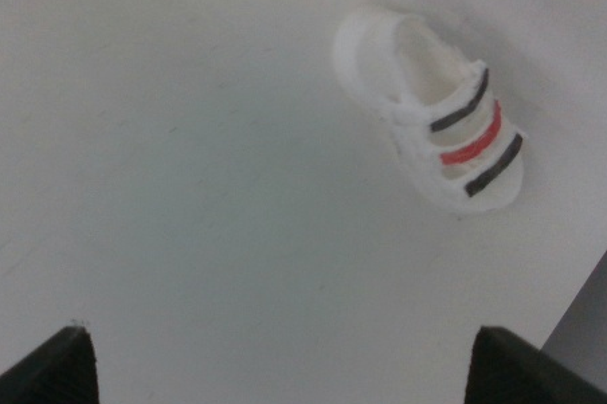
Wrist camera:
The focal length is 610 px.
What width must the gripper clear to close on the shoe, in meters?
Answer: 0.057
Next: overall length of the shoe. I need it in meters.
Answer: 0.129
